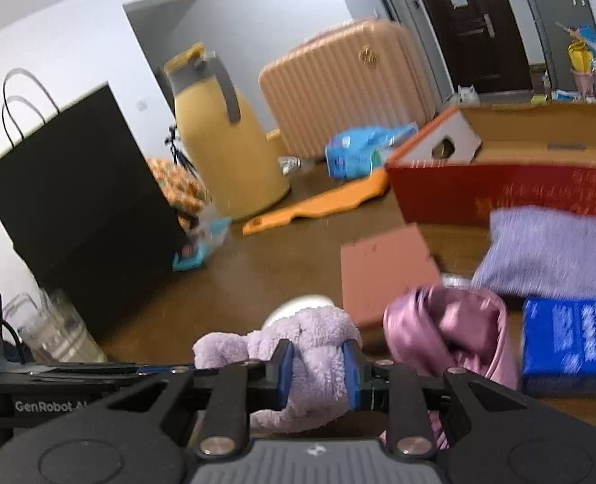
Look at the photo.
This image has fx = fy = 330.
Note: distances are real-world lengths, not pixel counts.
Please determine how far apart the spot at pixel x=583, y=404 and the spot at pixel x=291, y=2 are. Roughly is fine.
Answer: approx. 3.25 m
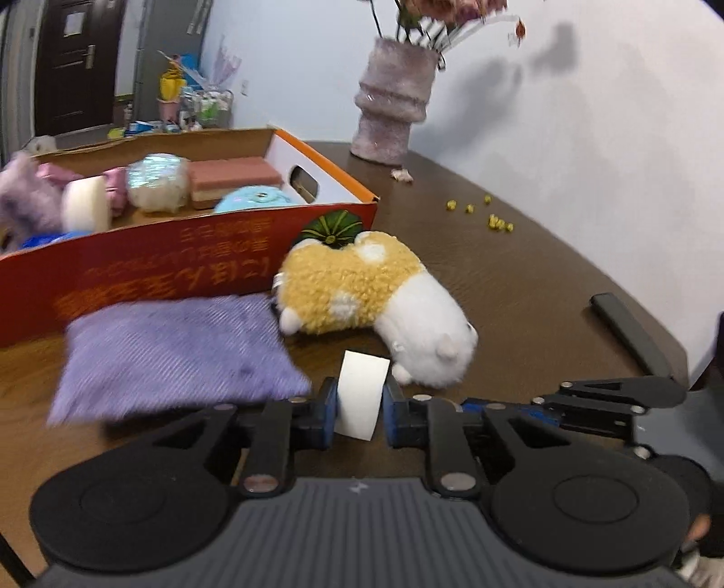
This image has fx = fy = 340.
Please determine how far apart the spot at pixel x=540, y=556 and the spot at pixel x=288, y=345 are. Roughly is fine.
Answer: approx. 0.19 m
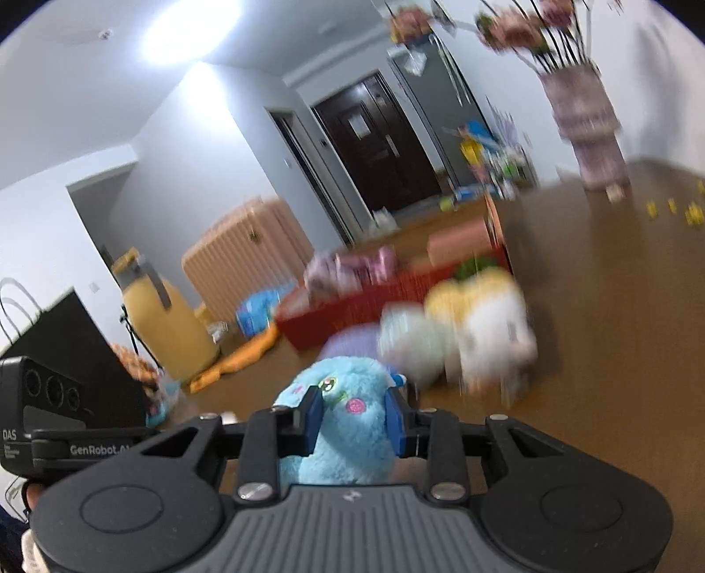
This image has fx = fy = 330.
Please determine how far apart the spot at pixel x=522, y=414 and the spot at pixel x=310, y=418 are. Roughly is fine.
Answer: approx. 0.18 m
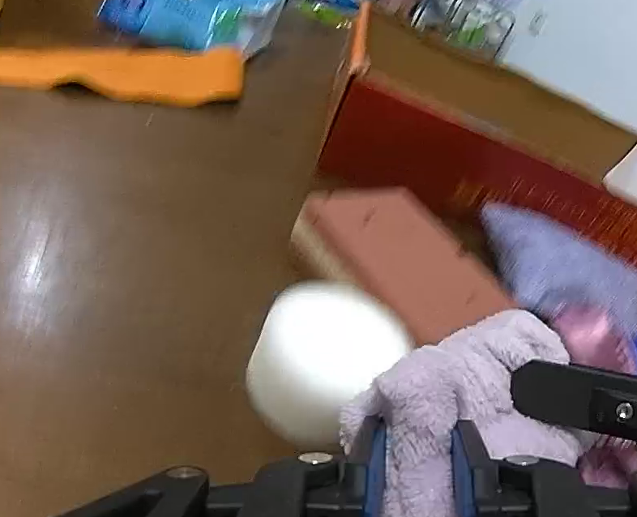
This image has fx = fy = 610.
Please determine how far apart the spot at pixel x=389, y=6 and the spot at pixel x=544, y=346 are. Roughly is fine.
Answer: approx. 2.83 m
